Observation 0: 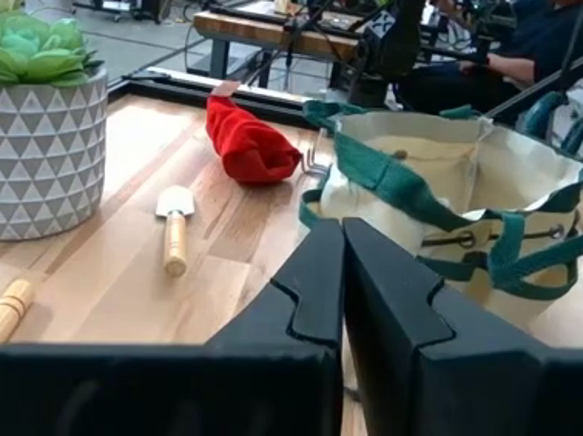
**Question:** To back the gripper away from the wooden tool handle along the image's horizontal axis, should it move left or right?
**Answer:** right

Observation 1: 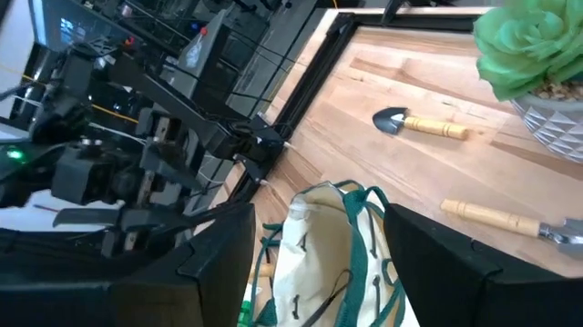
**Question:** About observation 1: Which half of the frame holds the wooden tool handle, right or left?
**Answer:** right

